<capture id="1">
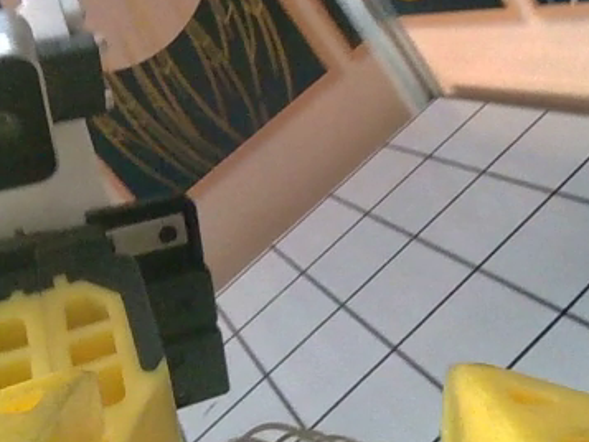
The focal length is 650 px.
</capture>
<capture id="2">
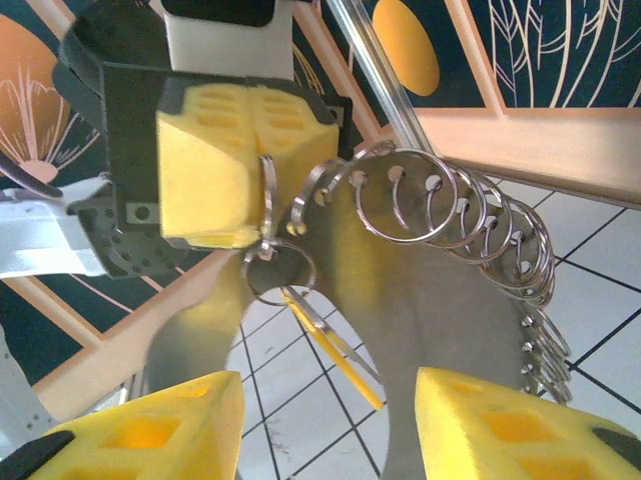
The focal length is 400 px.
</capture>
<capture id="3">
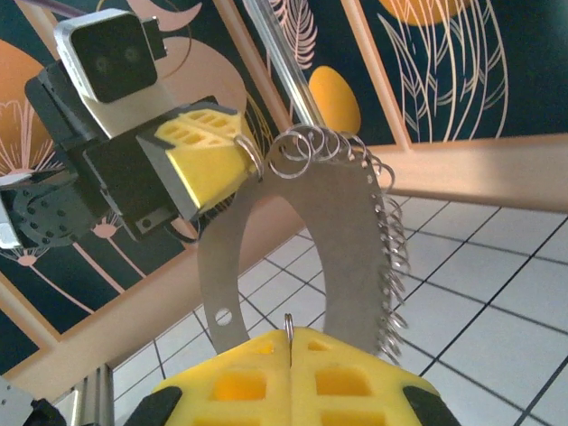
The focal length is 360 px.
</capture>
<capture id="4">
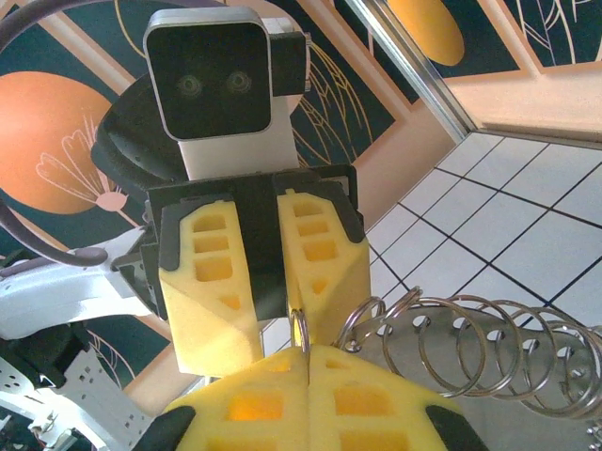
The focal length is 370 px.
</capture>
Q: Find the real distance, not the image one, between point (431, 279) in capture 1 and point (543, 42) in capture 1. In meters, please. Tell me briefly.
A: roughly 0.271 m
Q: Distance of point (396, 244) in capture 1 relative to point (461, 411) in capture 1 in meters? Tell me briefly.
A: Roughly 0.596 m in a straight line.
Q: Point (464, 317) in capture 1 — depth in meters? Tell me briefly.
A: Around 0.548 m.
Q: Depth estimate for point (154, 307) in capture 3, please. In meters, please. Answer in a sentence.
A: Its depth is about 0.815 m.
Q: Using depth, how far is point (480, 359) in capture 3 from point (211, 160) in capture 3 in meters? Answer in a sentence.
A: It comes to 0.372 m.
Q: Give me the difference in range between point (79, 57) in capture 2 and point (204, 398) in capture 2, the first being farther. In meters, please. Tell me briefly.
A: By about 0.129 m.
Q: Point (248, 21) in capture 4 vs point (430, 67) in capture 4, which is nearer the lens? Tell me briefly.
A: Should be point (248, 21) in capture 4.
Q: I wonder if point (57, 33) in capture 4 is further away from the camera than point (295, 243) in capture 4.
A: Yes.
